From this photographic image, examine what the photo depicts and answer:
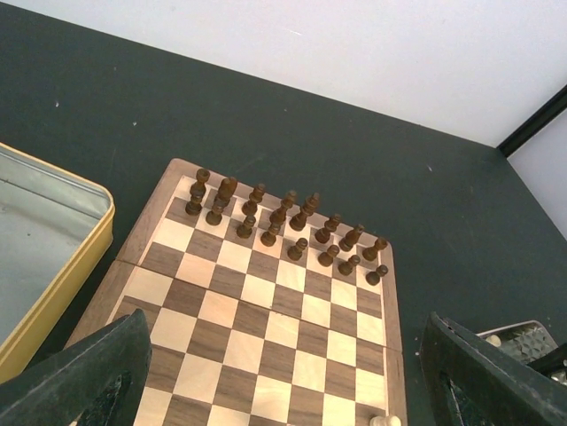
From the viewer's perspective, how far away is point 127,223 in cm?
34.5

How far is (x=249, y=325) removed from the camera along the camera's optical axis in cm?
30.5

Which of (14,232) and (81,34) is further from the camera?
(81,34)

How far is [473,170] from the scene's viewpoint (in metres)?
0.725

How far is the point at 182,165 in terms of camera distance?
38.8 cm

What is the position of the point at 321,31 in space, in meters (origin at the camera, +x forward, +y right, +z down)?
(0.594, 0.063, -0.317)

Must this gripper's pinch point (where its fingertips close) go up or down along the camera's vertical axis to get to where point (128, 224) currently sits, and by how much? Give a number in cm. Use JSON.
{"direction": "up", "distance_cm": 2.5}

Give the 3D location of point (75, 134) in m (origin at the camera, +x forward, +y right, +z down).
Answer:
(0.387, -0.235, -0.091)

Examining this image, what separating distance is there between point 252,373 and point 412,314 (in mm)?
229

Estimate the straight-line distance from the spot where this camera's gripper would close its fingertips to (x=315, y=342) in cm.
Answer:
24.1

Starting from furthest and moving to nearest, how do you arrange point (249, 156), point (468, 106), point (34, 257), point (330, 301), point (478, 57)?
point (468, 106) > point (478, 57) > point (249, 156) > point (330, 301) > point (34, 257)

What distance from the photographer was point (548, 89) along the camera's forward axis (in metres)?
0.768

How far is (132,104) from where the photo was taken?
451 mm

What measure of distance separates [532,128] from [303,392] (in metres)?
0.871

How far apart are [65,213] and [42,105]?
161 mm

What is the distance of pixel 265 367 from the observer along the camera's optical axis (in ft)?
0.948

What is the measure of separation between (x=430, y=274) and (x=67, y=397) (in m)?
0.480

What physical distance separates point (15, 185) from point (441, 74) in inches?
28.69

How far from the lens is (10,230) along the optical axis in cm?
29.7

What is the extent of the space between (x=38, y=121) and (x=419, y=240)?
509 mm

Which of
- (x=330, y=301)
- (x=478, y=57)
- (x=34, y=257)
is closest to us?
(x=34, y=257)

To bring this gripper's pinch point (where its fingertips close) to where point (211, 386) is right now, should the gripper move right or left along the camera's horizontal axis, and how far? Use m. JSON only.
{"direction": "left", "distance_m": 0.057}

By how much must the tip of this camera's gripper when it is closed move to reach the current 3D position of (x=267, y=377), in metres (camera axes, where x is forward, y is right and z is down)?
(0.189, -0.015, 0.100)

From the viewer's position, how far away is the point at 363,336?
1.127 ft

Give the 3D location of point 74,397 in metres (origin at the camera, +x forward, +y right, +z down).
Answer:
(0.064, -0.039, 0.034)

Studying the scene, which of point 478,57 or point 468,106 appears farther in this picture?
point 468,106

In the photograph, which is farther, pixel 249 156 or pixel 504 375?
pixel 249 156
